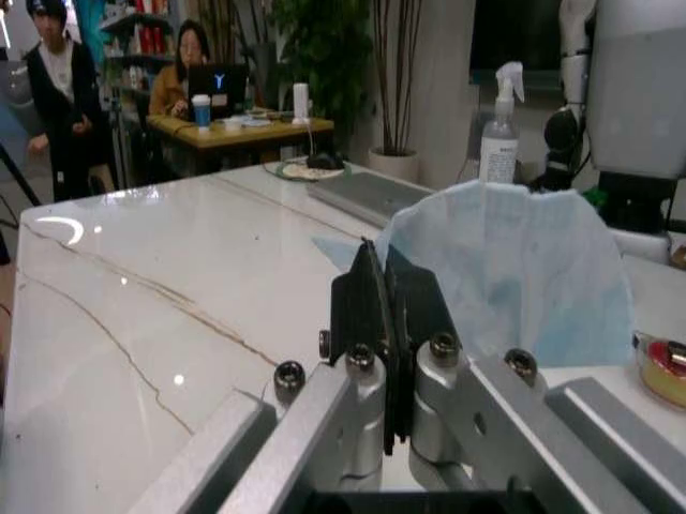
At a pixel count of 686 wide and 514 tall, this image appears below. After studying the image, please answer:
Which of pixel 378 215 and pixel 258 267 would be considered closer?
pixel 258 267

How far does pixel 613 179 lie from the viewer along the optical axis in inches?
24.81

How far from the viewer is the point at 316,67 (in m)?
2.704

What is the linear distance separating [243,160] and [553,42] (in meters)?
1.724

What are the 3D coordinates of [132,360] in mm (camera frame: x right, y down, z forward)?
(-220, 82, 362)

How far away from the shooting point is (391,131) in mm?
2880

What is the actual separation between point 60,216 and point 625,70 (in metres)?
1.084

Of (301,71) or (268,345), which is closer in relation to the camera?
(268,345)

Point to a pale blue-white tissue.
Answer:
(504,267)

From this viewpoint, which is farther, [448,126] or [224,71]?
[448,126]

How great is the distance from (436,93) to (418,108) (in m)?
0.189

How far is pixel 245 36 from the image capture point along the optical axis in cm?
354.0

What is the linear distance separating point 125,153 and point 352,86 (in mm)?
1818

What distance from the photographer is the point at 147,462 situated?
10.63 inches

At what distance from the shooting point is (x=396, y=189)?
0.791 m

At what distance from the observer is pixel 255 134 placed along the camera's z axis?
168.8 centimetres

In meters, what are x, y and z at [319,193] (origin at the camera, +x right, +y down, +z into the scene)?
(-0.047, -0.107, 0.772)

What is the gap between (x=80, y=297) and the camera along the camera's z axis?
461 mm
